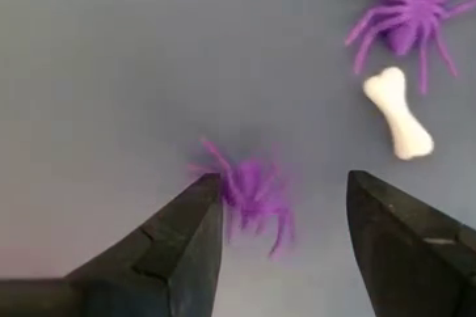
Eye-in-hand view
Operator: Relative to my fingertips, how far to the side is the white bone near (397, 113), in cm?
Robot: Just about 2.8 cm to the right.
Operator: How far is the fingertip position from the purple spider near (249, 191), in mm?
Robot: Approximately 8 mm.
